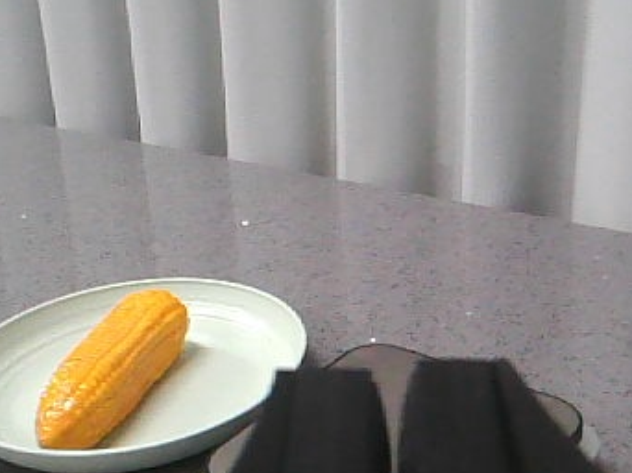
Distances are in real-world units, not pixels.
| pixel (364, 185) ↔ pixel (211, 74) distance | 9.6 inches |
| viewer distance to pixel (364, 185) | 34.5 inches |
| pixel (137, 106) depth beyond pixel (414, 152) | 8.8 inches |
| distant one of pixel (313, 329), pixel (211, 74) | pixel (211, 74) |
| far object pixel (531, 278) vs pixel (486, 396) | pixel (531, 278) |
